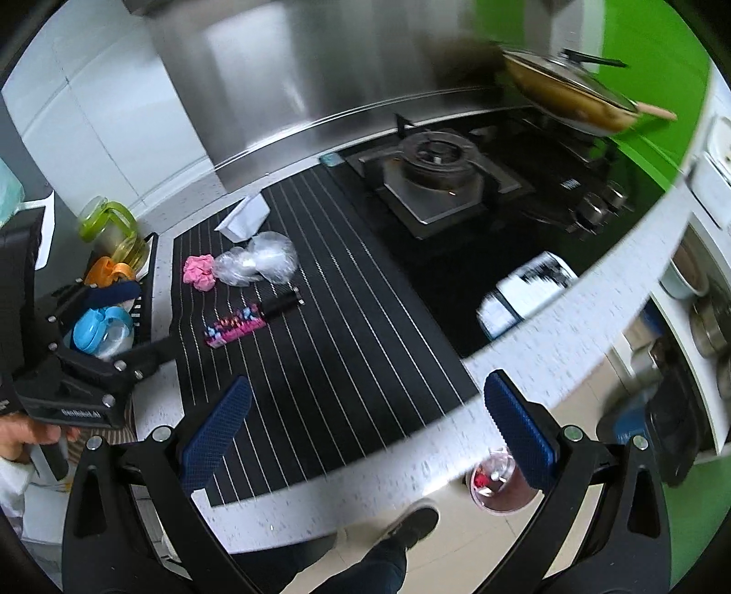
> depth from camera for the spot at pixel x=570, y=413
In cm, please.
The camera is 82.9 cm from the spot at pixel x=570, y=413.
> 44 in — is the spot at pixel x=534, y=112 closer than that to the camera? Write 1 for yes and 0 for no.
1
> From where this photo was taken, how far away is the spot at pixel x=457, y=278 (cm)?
Close to 29.6 cm.
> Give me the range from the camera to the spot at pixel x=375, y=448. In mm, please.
Roughly 226 mm from the viewpoint.
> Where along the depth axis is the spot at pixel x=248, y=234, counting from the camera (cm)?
The camera is 36.6 cm from the spot at pixel x=248, y=234.
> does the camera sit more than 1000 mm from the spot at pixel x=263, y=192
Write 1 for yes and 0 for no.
0
